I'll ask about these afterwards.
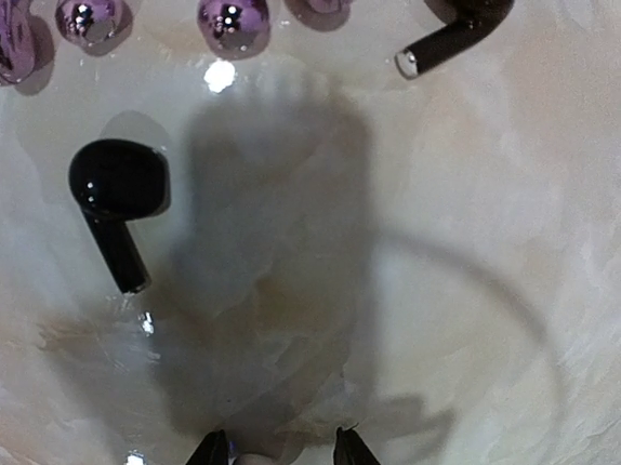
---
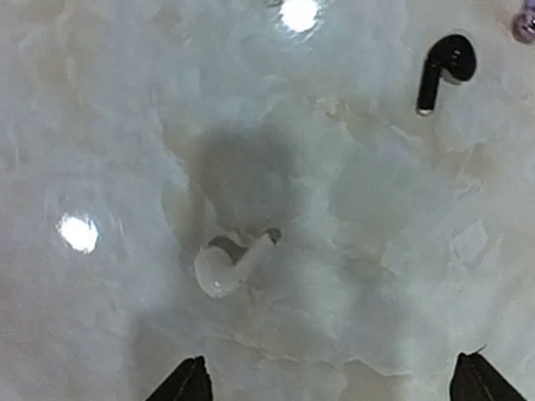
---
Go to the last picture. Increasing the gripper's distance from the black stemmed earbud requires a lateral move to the left.
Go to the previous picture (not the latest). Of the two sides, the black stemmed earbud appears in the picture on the left.
